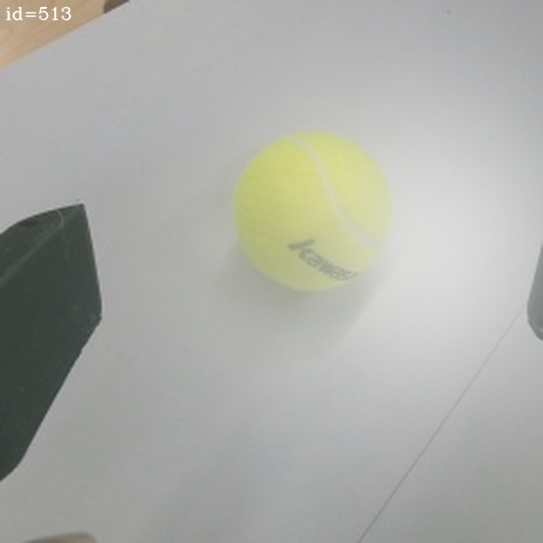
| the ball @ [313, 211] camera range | 18 cm |
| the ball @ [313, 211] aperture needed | 6 cm |
